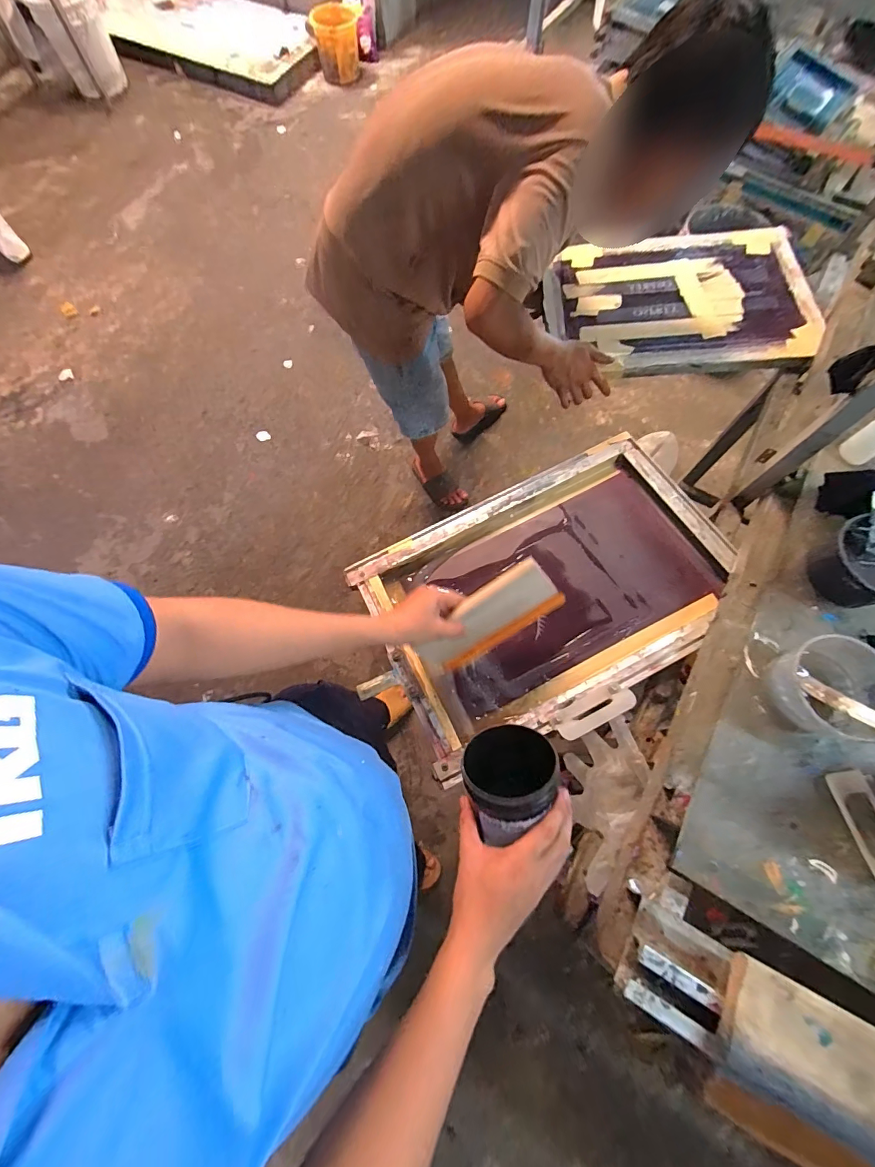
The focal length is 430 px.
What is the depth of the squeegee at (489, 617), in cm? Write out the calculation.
Edges: (421, 663), (549, 578)
True span ≈ 22.7 cm
Apparent span = √((549 − 421)² + (663 − 578)²) = 154 px
Distance from the camera = focal length × true span / apparent span = 430 × 22.7 / 154 = 63.4 cm
